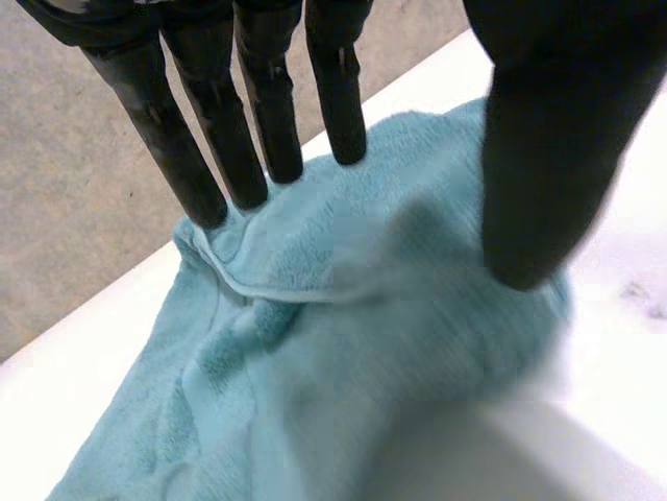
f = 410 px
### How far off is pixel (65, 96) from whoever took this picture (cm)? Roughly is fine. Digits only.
61

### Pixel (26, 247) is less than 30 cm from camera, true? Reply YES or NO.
NO

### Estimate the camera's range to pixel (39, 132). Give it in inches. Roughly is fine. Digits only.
24

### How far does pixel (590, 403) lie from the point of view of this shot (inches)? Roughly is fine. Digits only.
8

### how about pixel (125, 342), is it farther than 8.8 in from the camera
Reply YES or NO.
YES

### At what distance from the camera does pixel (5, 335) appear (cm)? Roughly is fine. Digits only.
65

